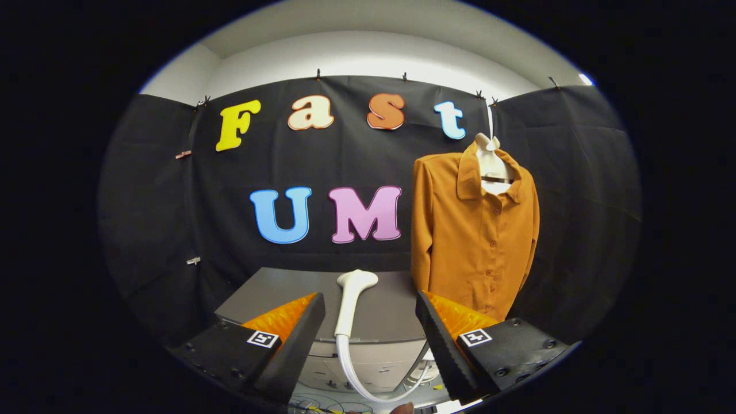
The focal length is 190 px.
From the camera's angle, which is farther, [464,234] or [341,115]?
[341,115]

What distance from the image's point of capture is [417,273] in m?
0.443

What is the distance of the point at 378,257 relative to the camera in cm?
98.6

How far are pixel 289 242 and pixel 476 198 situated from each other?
0.865 meters

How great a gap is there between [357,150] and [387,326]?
33.29 inches

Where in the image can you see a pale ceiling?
(368, 15)

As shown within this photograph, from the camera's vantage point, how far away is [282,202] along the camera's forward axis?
2.791 ft

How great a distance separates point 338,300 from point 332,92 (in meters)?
1.069

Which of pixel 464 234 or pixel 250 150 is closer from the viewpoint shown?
pixel 464 234

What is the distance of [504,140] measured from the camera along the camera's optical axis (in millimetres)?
913

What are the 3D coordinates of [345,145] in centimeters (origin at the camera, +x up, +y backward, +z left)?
(38.9, -86.3, 12.7)

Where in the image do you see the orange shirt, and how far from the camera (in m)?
[474, 241], 0.414 m

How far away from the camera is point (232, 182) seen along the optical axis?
76.5 cm

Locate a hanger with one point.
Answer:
(491, 164)

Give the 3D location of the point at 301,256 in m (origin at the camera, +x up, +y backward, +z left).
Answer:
(-0.250, -0.921, 0.372)

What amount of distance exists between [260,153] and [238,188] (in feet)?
0.774

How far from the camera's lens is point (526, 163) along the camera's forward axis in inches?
29.49

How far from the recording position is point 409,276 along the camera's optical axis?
1.799ft

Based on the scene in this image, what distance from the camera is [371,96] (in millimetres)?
825

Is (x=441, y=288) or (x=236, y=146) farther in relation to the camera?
(x=236, y=146)

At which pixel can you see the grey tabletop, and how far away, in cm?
[276,293], 43.9 cm
